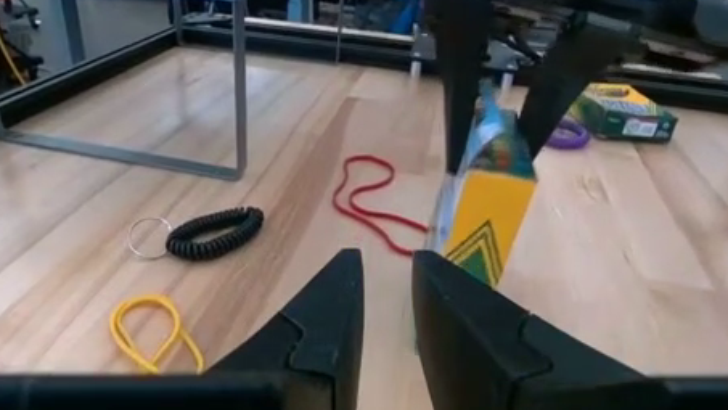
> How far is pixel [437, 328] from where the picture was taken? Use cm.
8.6 centimeters.
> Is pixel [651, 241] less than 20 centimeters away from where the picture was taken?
Nope.
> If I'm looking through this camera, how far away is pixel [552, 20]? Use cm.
23.1 centimeters.
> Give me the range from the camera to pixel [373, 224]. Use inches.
13.2 inches.
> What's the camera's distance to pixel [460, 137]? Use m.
0.237 meters.
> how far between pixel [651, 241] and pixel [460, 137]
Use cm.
19.4 centimeters.
